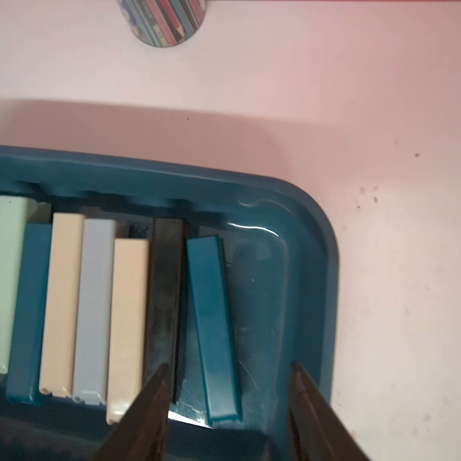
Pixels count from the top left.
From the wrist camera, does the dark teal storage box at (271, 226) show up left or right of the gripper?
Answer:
Right, judging by the image.
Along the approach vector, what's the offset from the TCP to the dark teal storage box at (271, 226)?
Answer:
That'd be 14.5cm.
